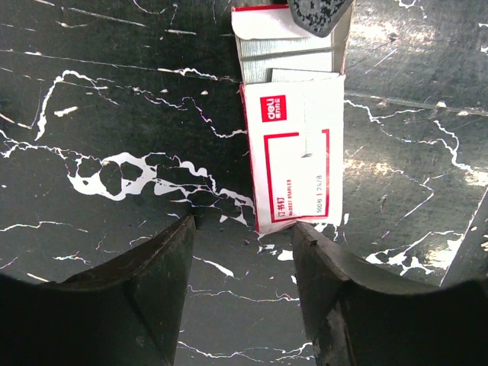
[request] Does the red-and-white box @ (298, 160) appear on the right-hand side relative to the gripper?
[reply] Yes
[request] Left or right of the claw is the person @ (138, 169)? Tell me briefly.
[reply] The camera can't see the person from here.
